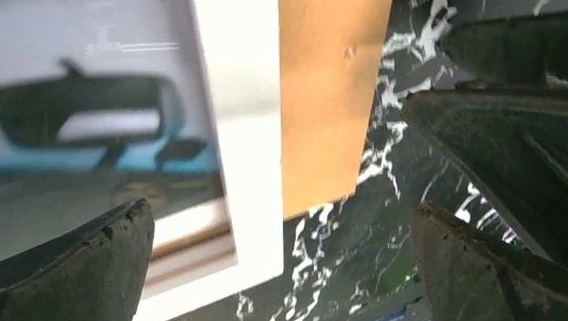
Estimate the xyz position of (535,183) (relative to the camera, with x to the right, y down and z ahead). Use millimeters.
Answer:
(77, 7, 141)

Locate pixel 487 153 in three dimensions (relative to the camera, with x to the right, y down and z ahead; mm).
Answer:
(63, -2, 144)

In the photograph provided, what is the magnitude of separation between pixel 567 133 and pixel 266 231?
122 millimetres

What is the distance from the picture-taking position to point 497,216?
1.279ft

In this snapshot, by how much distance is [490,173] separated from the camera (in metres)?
0.147

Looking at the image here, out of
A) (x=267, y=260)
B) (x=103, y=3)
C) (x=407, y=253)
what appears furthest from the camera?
(x=407, y=253)

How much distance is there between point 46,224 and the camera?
168 mm

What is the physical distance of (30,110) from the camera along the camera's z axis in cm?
13.2

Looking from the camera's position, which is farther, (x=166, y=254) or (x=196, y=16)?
(x=166, y=254)

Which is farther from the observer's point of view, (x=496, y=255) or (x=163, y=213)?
(x=163, y=213)

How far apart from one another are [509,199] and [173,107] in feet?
0.369

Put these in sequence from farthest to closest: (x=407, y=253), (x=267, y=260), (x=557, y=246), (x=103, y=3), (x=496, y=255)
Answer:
(x=407, y=253) → (x=267, y=260) → (x=557, y=246) → (x=103, y=3) → (x=496, y=255)

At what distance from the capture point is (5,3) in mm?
109

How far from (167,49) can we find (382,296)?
1.136 feet

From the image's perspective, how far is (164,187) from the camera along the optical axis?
18.0cm

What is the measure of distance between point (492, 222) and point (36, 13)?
0.378m

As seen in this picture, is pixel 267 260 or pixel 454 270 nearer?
pixel 454 270

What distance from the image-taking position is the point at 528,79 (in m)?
0.179

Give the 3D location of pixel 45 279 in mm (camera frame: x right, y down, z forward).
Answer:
(-44, 22, 85)

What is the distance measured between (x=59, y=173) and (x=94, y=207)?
2.3cm

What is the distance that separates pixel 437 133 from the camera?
148 millimetres

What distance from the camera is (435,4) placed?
17.6 cm

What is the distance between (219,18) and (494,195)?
0.331 feet
